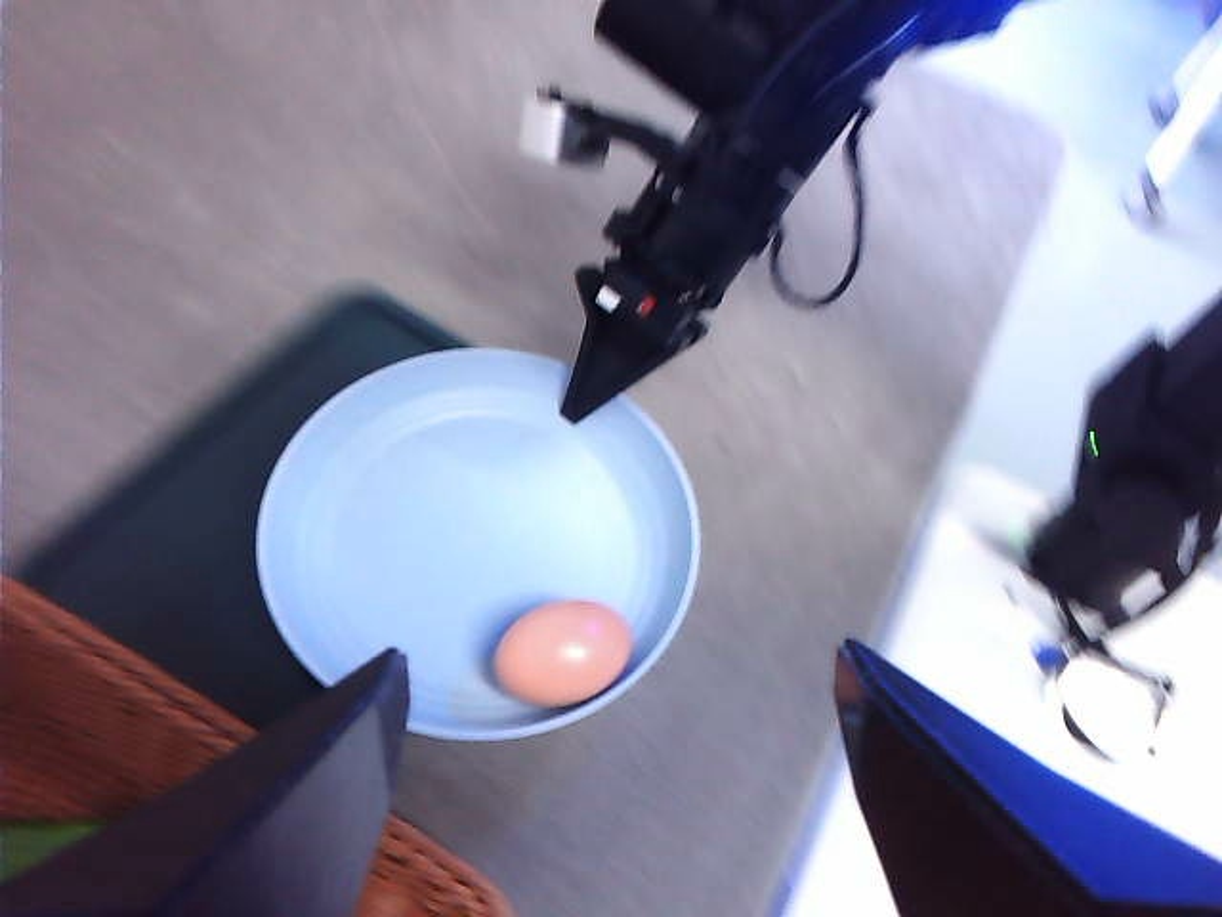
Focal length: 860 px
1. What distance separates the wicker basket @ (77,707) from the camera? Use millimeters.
365 millimeters
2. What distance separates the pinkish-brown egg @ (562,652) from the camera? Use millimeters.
378 millimeters
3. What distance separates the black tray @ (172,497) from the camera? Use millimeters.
461 millimeters
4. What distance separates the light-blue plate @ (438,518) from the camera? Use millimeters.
450 millimeters
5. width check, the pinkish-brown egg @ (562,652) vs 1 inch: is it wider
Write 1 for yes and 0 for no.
1
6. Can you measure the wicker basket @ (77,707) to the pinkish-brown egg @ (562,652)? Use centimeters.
20.3 centimeters
